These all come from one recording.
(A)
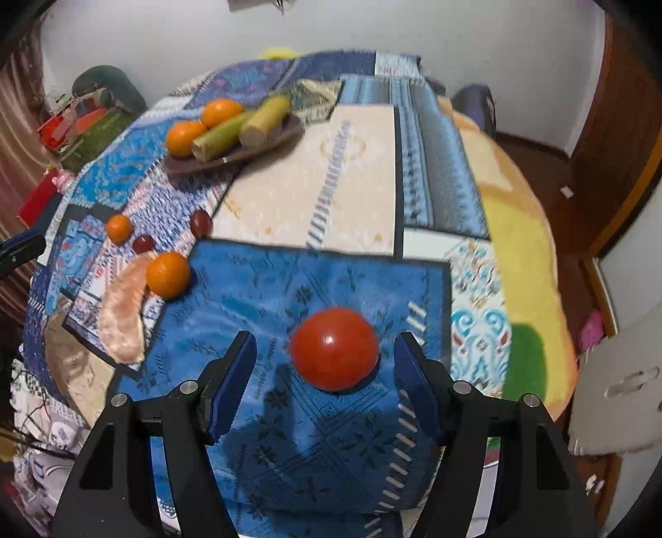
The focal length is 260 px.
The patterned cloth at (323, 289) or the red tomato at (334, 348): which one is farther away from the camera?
patterned cloth
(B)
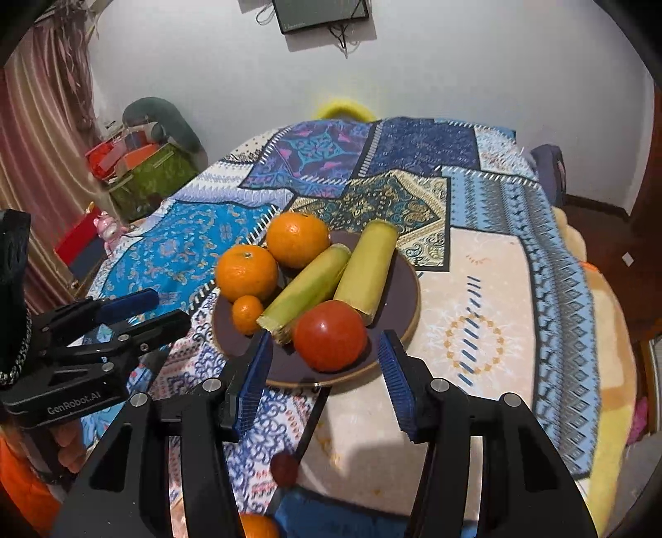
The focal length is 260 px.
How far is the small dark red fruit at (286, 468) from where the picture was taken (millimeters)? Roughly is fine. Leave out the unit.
134
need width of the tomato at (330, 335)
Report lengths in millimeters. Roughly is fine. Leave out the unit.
49
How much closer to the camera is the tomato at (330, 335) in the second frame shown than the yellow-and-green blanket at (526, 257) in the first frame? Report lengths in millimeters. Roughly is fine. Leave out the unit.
27
